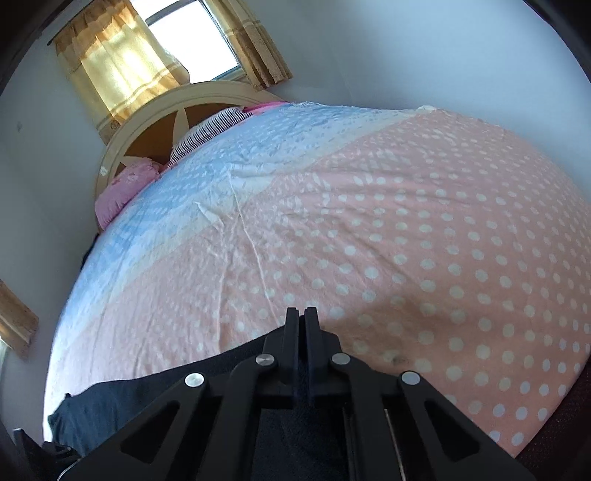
Question: What depth does the camera see point (422,209) at? Use meters. No need to be exact.
Answer: 0.19 m

Question: Checking: how far is point (266,308) from my camera right now? Use meters. No need to be exact.
Answer: 0.19 m

Question: How far is point (127,148) away from point (266,308)? Use meters. No need to be exact.
Answer: 1.88 m

Question: Give me the direct distance from point (422,209) to point (275,77). Use meters. No need to be exact.
Answer: 1.72 m

Question: What is the true 3D distance from point (136,179) to point (469,347)? Use meters. No need to be exact.
Answer: 1.61 m

Question: i need the depth for point (346,144)
Use meters. No need to be exact.
Answer: 0.36 m

Question: Range to point (275,77)? Use meters. No need to be exact.
Answer: 1.31 m

